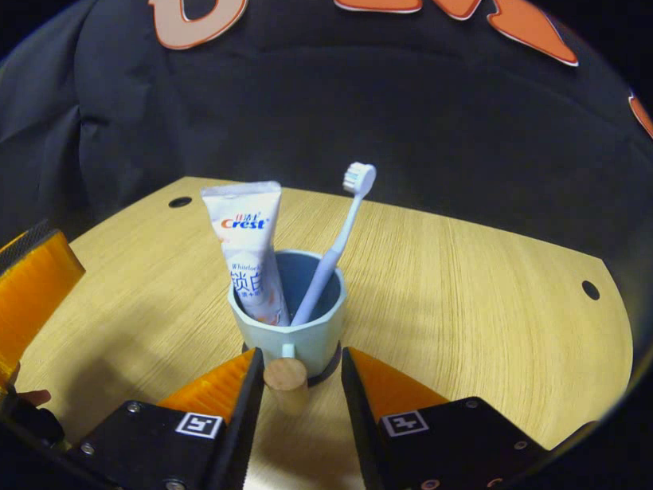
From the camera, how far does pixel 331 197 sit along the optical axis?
454 millimetres

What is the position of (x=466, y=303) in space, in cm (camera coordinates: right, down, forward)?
(16.5, 7.6, 25.9)

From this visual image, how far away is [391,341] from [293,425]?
0.409ft

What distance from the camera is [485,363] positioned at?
0.193 meters

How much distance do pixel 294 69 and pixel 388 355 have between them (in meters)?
0.442

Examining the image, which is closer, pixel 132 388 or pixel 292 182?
pixel 132 388

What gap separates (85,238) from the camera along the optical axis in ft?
1.093

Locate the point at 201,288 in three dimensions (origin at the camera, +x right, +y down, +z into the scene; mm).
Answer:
(-143, 57, 267)

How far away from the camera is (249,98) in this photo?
36.3 cm

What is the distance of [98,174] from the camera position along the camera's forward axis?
44.0 cm

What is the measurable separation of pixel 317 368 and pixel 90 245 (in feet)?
1.510

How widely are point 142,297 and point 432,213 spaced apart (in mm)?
462

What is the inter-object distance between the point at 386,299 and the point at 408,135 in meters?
0.263

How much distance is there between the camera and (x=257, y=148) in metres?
0.440

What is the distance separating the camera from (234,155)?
467mm

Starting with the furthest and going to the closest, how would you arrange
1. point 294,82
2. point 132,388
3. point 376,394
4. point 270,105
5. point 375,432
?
point 270,105 → point 294,82 → point 132,388 → point 376,394 → point 375,432

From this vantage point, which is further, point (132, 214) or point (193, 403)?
point (132, 214)

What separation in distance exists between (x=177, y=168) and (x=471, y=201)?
643 millimetres

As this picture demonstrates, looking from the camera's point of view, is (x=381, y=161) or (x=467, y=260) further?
(x=381, y=161)

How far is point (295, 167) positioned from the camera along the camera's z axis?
445 millimetres

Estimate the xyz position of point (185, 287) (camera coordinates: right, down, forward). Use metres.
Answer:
(-0.166, 0.057, 0.265)

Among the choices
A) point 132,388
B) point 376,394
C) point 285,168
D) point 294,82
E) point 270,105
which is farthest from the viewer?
point 285,168

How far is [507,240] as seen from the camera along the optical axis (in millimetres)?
367
